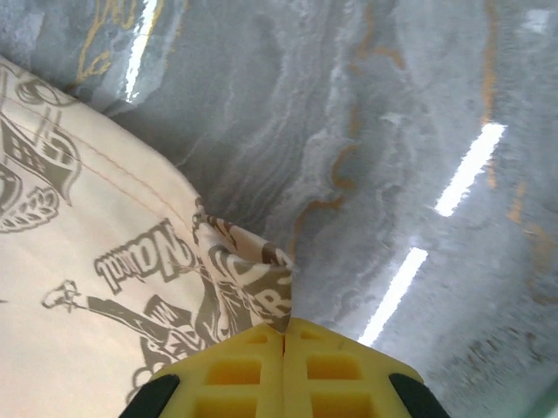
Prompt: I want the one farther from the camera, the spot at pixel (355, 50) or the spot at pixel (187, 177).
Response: The spot at pixel (187, 177)

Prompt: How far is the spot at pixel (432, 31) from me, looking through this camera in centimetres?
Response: About 9.8cm

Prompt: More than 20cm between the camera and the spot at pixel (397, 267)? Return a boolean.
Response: False

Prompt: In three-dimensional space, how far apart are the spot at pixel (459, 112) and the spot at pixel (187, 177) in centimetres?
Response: About 9.3cm

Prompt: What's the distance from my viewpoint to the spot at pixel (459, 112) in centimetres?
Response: About 10.3cm

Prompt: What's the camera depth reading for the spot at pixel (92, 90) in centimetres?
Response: About 12.0cm

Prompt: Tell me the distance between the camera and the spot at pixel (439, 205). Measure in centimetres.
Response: About 11.2cm

